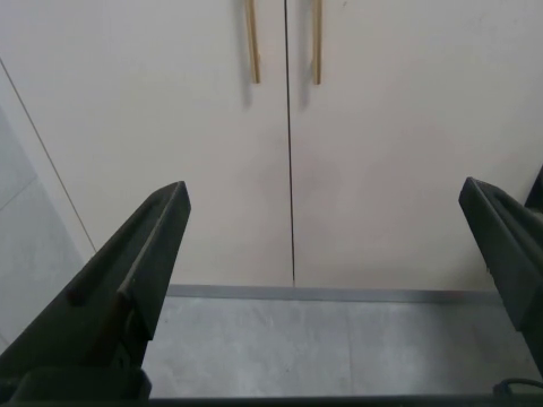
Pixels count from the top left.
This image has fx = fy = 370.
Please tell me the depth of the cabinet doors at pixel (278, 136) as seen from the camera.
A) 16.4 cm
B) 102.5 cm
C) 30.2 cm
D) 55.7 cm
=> D)
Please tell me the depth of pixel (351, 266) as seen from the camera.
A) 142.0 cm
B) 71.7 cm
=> B)
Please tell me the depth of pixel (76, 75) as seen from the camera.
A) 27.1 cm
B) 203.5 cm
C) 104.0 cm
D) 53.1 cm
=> D)
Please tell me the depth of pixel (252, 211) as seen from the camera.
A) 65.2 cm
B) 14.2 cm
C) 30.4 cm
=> A)
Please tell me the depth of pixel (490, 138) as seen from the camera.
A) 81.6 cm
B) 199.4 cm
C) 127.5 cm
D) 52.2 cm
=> D)
